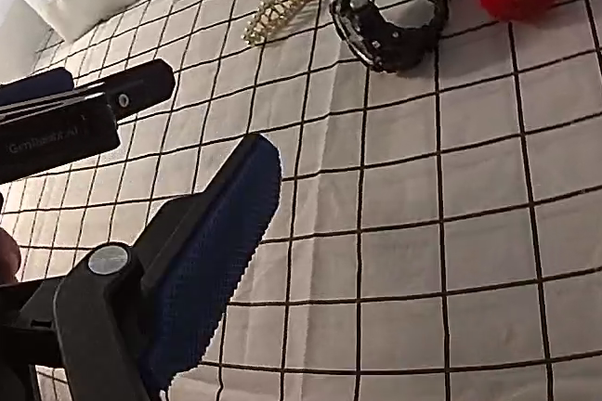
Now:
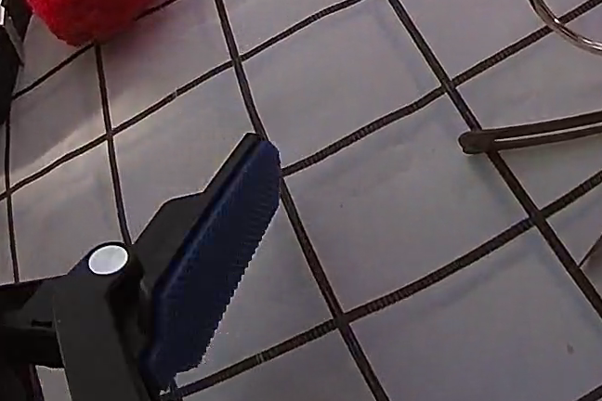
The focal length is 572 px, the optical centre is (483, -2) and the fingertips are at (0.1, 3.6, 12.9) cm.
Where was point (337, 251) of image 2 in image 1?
out of view
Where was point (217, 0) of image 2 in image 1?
[589, 12]
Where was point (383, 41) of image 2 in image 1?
out of view
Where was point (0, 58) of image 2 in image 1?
[439, 16]
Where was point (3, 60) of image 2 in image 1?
[440, 17]
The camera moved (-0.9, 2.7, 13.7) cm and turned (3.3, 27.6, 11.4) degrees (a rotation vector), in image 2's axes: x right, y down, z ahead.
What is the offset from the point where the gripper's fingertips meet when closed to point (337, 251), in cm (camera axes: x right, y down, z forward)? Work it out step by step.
Match in image 1: out of view, so can't triangulate
Estimated depth ≈ 10.2 cm
Right of the camera ≈ -2.9 cm
Down from the camera ≈ 5.0 cm
Offset = (right, down, depth) − fingertips = (-2.9, 5.0, 10.2) − (0.1, 3.6, 12.9) = (-3.0, 1.4, -2.7) cm
Between the fingers? maybe
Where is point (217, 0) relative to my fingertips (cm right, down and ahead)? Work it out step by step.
Match in image 1: (589, 12)
Lens distortion: too large to triangulate
Estimated depth ≈ 15.2 cm
Right of the camera ≈ -7.7 cm
Down from the camera ≈ 0.0 cm
Offset = (right, down, depth) − fingertips = (-7.7, 0.0, 15.2) − (0.1, 3.6, 12.9) = (-7.8, -3.6, 2.3) cm
Between the fingers? no
